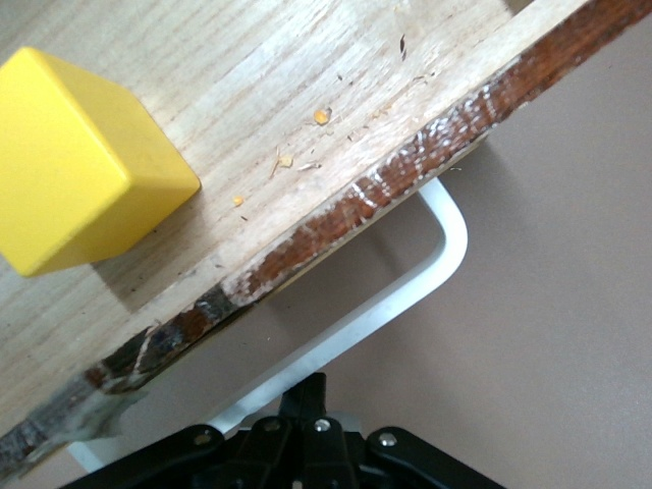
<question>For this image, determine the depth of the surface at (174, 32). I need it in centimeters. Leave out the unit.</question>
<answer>15.6</answer>
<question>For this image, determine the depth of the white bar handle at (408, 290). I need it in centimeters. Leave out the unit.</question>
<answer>13.1</answer>
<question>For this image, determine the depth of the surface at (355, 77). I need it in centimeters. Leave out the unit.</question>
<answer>15.2</answer>
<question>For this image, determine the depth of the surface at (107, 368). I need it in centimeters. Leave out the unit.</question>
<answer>10.5</answer>
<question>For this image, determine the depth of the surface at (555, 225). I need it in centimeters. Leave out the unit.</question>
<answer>25.1</answer>
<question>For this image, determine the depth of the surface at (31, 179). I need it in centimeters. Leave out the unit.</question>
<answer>11.4</answer>
